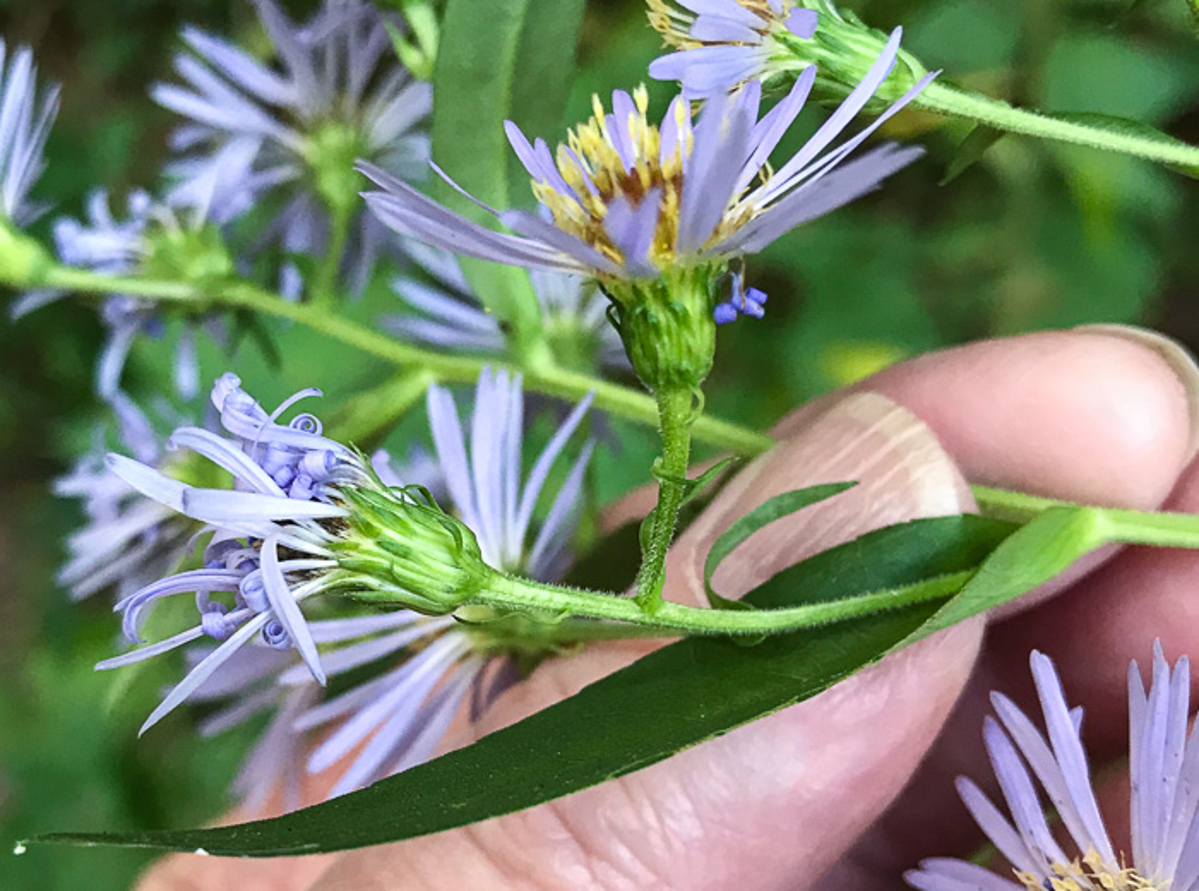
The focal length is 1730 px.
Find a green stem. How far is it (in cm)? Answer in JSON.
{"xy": [394, 348], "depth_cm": 14.0}
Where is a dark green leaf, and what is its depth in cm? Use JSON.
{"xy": [629, 708], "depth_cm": 10.8}
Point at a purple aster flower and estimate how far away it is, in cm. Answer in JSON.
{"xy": [663, 185], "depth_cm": 10.6}
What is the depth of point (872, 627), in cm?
11.2
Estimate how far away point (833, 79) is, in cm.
10.9
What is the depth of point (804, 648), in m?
0.111
